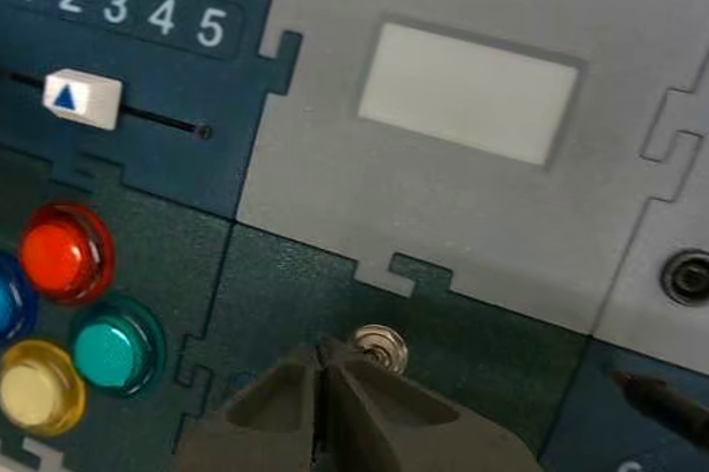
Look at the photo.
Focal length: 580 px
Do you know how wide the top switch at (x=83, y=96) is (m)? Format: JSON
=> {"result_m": 0.013}
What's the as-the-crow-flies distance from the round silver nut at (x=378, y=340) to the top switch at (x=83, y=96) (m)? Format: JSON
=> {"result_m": 0.104}
